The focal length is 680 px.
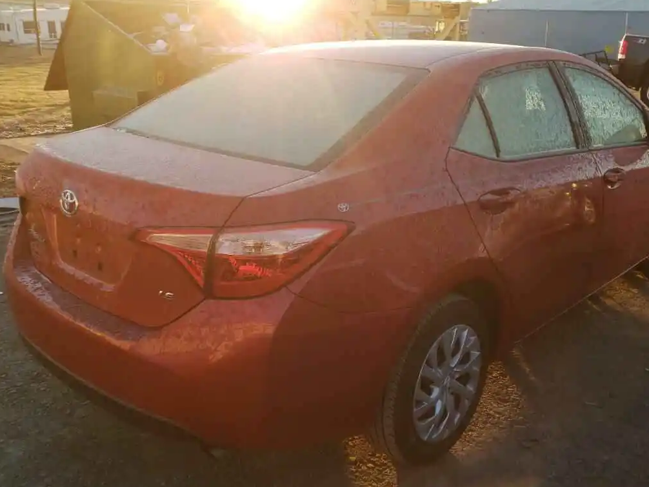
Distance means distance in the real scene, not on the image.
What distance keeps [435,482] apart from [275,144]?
149 cm

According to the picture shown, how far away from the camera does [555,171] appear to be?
306 centimetres

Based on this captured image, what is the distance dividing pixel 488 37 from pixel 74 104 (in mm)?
21875

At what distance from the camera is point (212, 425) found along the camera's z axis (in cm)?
217

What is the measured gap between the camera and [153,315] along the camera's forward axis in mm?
2198

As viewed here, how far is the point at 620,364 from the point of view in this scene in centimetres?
372

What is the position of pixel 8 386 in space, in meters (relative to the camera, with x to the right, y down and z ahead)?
(-1.53, 0.69, 3.37)

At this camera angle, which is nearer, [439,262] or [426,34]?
[439,262]

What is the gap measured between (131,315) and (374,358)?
819 mm

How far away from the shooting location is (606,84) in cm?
380

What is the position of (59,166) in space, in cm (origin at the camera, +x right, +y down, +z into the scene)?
(-96, -28, 251)

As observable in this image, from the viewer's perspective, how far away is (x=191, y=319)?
6.94ft

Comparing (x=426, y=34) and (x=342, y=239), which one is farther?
(x=426, y=34)

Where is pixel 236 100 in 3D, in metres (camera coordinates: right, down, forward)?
(-0.39, -0.63, 3.05)

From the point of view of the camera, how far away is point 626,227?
3.76 meters

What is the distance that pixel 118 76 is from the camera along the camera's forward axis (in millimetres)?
9430

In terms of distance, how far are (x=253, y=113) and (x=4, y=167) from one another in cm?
636

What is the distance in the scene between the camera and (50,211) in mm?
2519

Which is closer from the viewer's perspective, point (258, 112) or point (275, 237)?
point (275, 237)

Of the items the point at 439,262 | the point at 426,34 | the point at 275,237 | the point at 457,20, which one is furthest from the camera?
the point at 426,34

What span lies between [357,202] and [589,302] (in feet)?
9.45

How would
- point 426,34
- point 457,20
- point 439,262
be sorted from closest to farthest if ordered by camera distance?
point 439,262, point 457,20, point 426,34

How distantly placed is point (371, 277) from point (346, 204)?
25 cm
